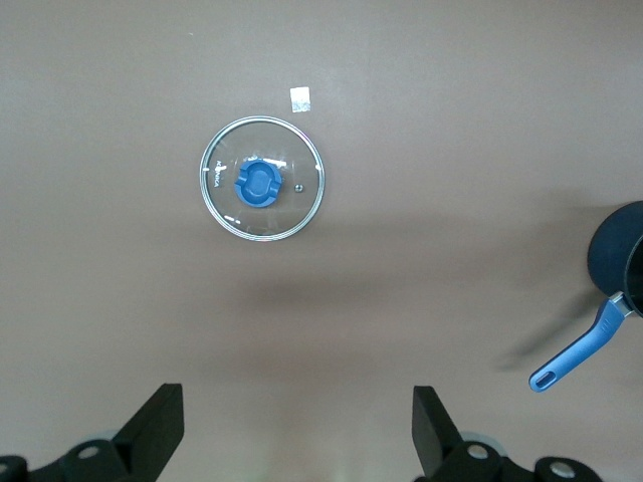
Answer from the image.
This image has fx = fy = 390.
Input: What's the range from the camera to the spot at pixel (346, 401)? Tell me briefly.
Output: The camera is 25.0 inches from the spot at pixel (346, 401).
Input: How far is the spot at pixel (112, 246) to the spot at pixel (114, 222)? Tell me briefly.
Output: Around 1.4 inches, point to point.
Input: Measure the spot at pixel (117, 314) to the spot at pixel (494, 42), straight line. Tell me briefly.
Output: I'd say 26.0 inches.
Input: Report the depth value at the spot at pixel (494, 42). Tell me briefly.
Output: The camera is 20.0 inches from the spot at pixel (494, 42).
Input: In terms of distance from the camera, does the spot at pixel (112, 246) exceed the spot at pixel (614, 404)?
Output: no
